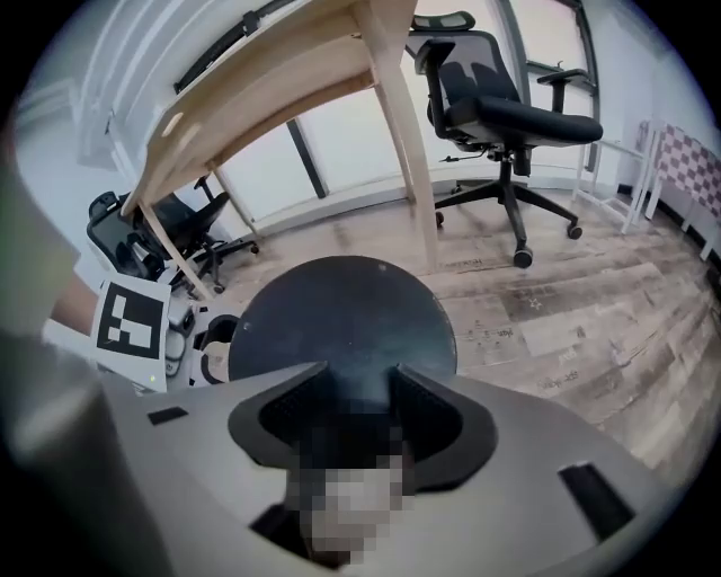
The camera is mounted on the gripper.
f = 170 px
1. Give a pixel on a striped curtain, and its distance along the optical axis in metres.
I don't see any striped curtain in this image.
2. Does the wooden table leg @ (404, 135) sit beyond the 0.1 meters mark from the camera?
Yes
